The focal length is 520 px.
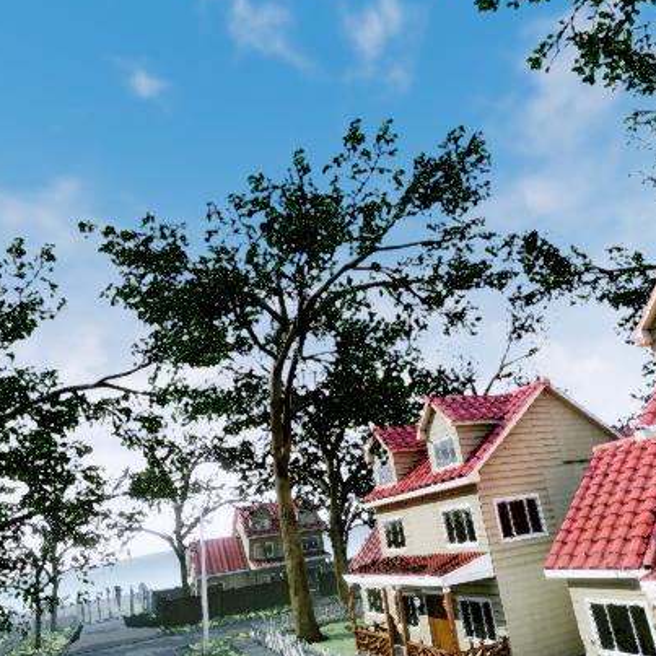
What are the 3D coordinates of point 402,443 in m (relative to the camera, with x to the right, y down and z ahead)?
(3.38, 5.22, 22.72)

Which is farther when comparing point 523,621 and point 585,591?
point 523,621

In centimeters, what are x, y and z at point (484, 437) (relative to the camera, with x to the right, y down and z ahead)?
(574, 405, 1853)

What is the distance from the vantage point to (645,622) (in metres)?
12.2

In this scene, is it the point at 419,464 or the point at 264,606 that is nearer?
the point at 419,464

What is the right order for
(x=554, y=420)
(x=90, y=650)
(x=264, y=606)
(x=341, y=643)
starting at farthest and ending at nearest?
(x=264, y=606), (x=90, y=650), (x=341, y=643), (x=554, y=420)

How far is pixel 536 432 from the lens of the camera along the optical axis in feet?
61.9

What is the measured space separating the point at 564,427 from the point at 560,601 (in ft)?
20.2

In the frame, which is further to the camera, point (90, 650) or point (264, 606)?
point (264, 606)

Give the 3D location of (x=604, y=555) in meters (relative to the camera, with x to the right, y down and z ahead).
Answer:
(7.32, 6.05, 13.10)

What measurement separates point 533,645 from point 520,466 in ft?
18.2

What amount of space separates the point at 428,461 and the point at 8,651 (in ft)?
139

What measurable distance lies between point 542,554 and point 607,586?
12.5ft

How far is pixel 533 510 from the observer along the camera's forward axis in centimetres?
1753

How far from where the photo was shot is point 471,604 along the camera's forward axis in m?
17.2

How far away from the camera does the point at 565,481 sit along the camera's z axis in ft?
60.6

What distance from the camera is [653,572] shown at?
9.48m

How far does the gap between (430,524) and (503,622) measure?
4552 millimetres

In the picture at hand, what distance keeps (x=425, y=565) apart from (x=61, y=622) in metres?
57.6

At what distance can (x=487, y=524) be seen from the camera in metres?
16.6

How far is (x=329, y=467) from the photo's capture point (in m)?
39.7

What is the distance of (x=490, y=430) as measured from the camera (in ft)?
61.5

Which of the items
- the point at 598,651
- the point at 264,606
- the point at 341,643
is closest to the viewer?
the point at 598,651
